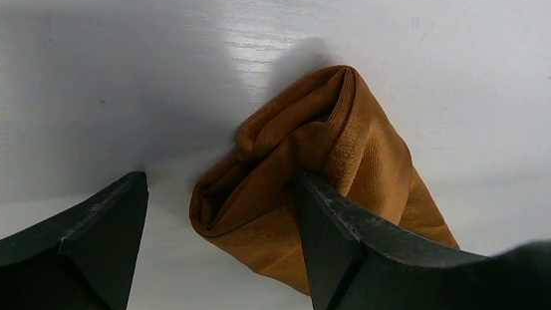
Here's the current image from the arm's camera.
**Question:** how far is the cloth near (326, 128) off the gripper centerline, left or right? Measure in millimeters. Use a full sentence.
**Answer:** I need to move sideways to line up with the cloth near (326, 128), and the move is 38 millimeters right.

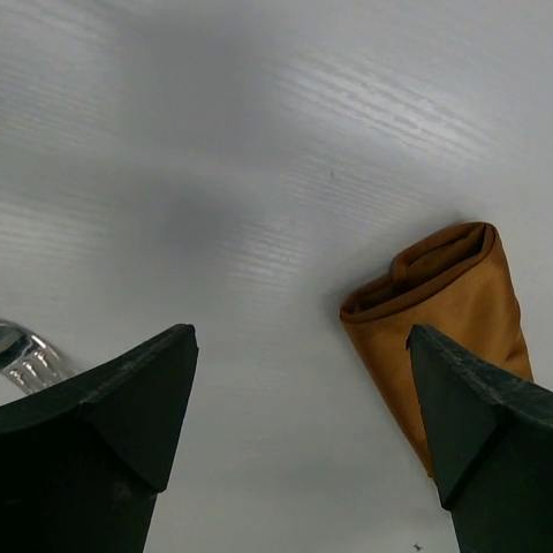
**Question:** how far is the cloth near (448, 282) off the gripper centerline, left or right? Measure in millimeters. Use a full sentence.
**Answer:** I need to move sideways to line up with the cloth near (448, 282), and the move is 68 millimeters right.

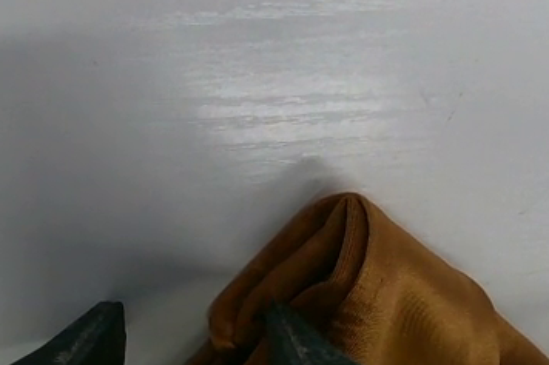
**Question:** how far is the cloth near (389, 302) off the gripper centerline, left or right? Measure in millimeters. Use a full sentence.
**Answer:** I need to move sideways to line up with the cloth near (389, 302), and the move is 47 millimeters right.

